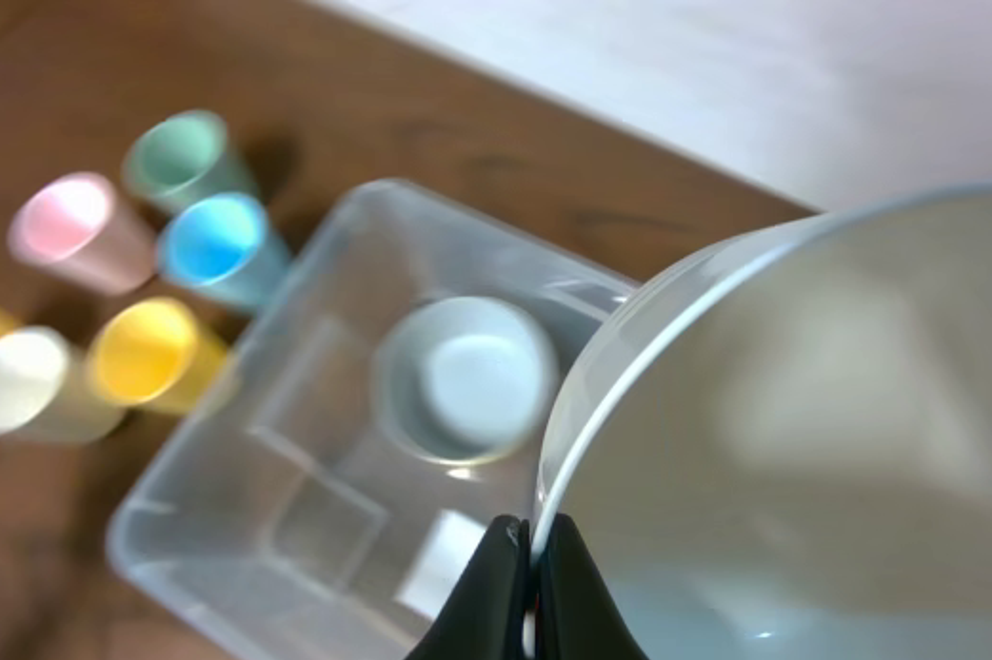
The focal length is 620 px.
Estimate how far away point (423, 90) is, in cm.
60.2
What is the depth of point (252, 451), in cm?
39.5
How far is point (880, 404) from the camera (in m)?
0.127
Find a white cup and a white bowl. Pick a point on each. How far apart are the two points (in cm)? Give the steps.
White cup: pixel (29, 377), depth ≈ 47.1 cm
White bowl: pixel (465, 360), depth ≈ 46.5 cm
Difference in the image plane ≈ 33.7 cm
Depth difference = 47.1 − 46.5 = 0.6 cm
Straight-line distance = √(difference in the image plane² + depth difference²) = √(33.7² + 0.6²) = 33.7 cm
